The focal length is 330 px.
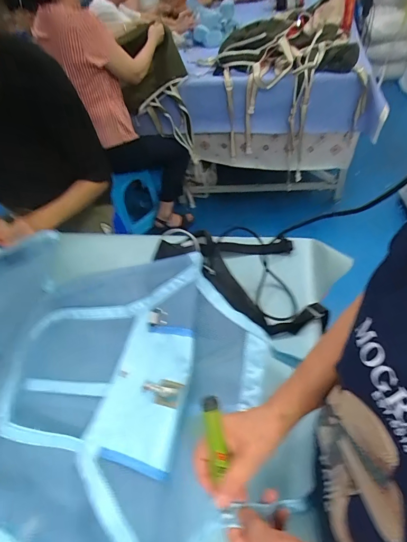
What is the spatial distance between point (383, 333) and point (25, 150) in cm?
129.5

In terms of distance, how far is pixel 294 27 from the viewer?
147.5 centimetres

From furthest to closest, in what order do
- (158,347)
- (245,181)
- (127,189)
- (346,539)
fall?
(245,181)
(127,189)
(158,347)
(346,539)

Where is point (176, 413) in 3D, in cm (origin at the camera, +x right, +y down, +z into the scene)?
(-3.7, 19.8, 46.0)

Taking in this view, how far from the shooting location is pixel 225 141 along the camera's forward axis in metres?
1.703

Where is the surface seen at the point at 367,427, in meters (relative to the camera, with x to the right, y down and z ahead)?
(0.116, 0.111, 0.234)

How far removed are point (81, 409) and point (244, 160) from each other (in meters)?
1.469

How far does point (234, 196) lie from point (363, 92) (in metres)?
0.795

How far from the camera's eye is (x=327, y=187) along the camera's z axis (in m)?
1.859

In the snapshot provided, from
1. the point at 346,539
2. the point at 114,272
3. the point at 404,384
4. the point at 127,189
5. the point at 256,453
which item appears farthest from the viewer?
the point at 127,189

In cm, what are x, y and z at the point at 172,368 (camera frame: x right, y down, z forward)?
(-4.8, 14.8, 49.9)

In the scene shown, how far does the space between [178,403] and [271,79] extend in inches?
57.15

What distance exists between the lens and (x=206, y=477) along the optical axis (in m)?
0.335

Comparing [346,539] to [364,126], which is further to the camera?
[364,126]

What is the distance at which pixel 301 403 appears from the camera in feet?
1.169

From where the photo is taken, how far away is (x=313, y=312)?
1.899 ft

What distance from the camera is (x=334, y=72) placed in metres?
1.370

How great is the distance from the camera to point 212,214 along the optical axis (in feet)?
6.317

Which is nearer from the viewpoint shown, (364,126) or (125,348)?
(125,348)

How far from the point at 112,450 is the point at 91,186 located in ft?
2.271

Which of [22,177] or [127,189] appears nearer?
[22,177]

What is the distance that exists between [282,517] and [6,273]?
0.664 m

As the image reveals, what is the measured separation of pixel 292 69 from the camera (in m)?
1.405
